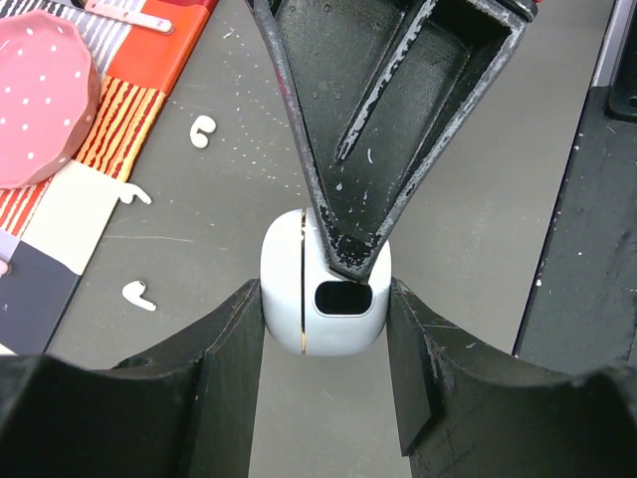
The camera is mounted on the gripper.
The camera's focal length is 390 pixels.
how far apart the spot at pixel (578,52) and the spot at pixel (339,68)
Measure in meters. 0.281 meters
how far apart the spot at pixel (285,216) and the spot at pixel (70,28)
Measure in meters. 0.403 meters
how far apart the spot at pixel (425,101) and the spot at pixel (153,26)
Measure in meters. 0.372 meters
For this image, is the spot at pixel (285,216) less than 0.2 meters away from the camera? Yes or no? yes
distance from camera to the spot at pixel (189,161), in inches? 13.8 inches
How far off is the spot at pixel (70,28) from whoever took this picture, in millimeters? 385 millimeters
